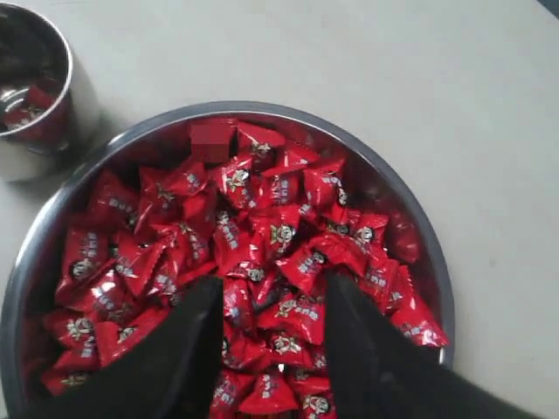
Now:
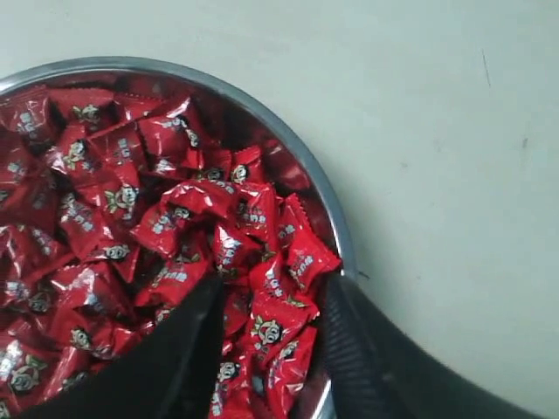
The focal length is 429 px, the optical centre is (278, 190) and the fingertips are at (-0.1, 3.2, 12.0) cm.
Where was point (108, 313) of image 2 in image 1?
[241, 327]
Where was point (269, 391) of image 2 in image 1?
out of view
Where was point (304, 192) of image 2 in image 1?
[414, 267]
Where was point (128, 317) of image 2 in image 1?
[252, 335]
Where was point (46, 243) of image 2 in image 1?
[197, 249]
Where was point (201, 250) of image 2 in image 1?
[324, 293]
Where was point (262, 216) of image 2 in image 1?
[382, 279]
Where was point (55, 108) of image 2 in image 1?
[236, 138]
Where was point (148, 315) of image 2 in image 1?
[264, 337]
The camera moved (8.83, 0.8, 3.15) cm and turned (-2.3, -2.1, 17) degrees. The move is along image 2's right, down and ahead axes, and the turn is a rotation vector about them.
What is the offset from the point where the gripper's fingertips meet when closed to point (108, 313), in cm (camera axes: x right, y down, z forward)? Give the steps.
Match in image 1: (241, 327)
Lens distortion: small
With the camera's turn undone = (241, 327) rotated by (2.3, 2.1, -17) degrees = (295, 311)
Shift in x = 295 - 108 = 187 px
Pixels from centre = 295 - 278 = 17 px
Depth = (focal length * move right - pixels from centre * move ahead) / shift = (429 * 8.83 - 17 * 3.15) / 187 = (3788.07 - 53.55) / 187 = 3734.52 / 187 = 20.0 cm
Right of the camera = (x - centre x) * depth / focal length = (108 - 278) * 20.0 / 429 = -7.9 cm
Down from the camera = (y - centre y) * depth / focal length = (313 - 190) * 20.0 / 429 = 5.7 cm
Offset = (right, down, depth) - fingertips = (-7.9, 5.7, 20.0) - (-0.1, 3.2, 12.0) = (-7.8, 2.5, 8.0) cm
Between the fingers? no
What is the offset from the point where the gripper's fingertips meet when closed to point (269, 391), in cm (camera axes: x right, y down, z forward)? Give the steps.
Match in image 1: out of view, so can't triangulate
Depth ~ 20.3 cm
Right of the camera = (x - centre x) * depth / focal length = (269 - 278) * 20.3 / 429 = -0.4 cm
Down from the camera = (y - centre y) * depth / focal length = (391 - 190) * 20.3 / 429 = 9.5 cm
Offset = (right, down, depth) - fingertips = (-0.4, 9.5, 20.3) - (-0.1, 3.2, 12.0) = (-0.3, 6.3, 8.3) cm
Between the fingers? no
